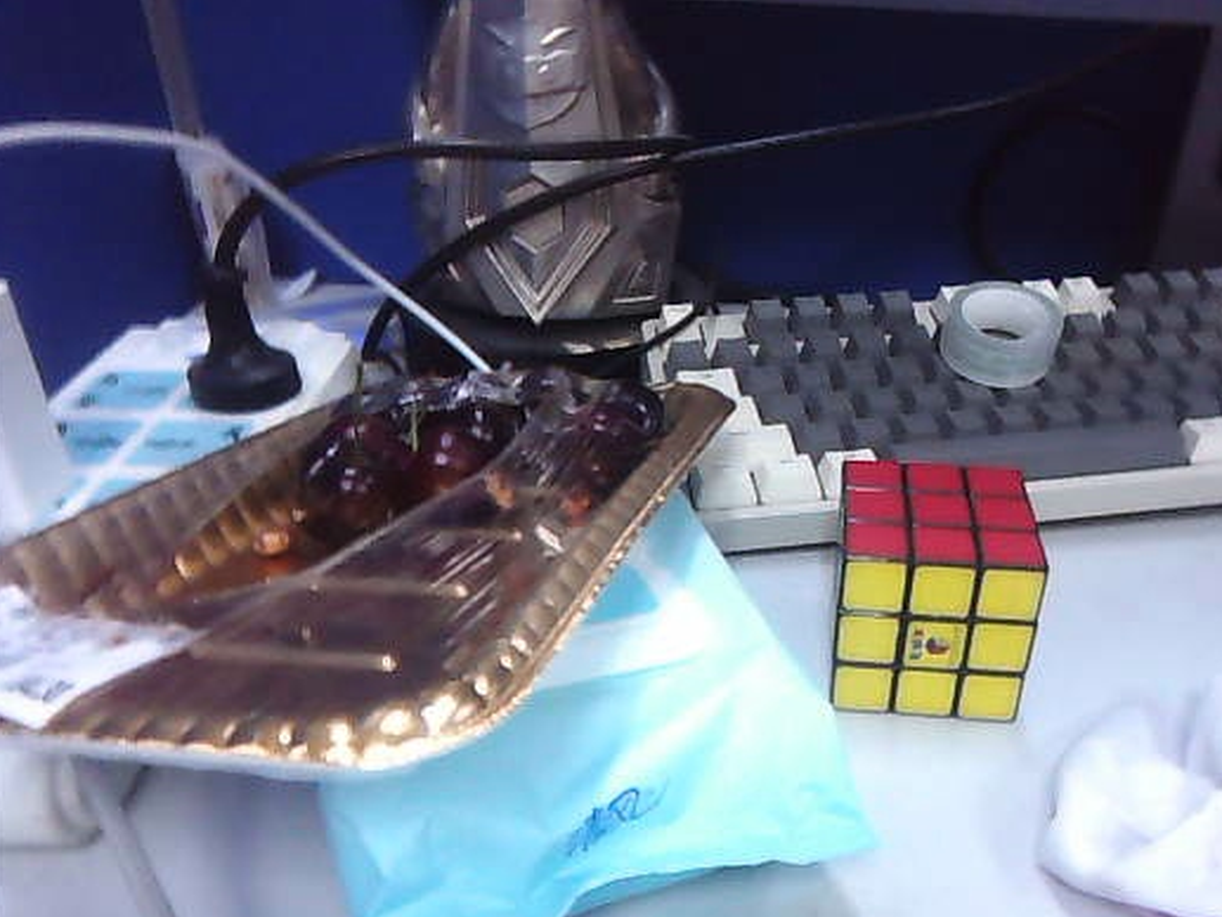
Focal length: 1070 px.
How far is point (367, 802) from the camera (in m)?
0.219
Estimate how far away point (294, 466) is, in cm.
29.1
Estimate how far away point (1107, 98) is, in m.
0.531
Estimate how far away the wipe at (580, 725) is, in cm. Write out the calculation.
True size ≈ 11.0 cm
Edges: (323, 797), (795, 667)
Size in pixels = √((795 − 323)² + (797 − 667)²) = 490 px
Distance = focal length × true size / size in pixels = 1070 × 11.0 / 490 = 24.0 cm
